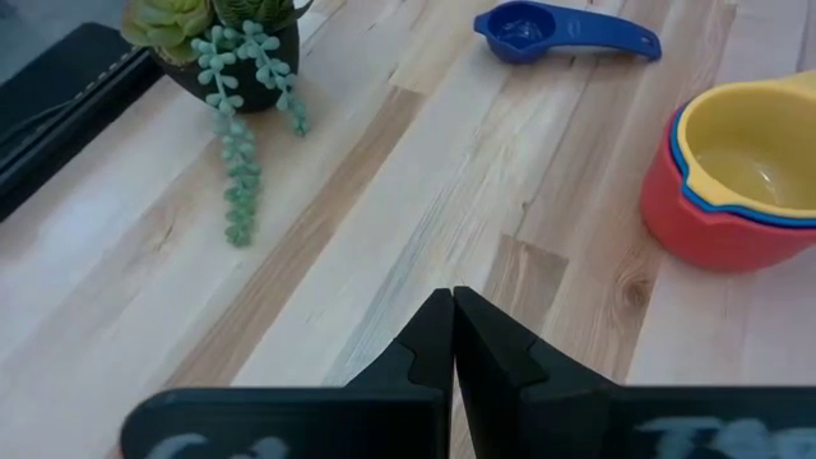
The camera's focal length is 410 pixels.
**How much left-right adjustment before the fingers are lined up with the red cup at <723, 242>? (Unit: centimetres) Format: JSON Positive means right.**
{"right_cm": 13.0}

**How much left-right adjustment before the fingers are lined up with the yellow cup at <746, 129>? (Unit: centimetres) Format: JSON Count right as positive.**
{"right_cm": 16.5}

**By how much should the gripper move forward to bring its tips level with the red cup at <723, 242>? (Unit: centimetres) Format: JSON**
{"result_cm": 7.5}

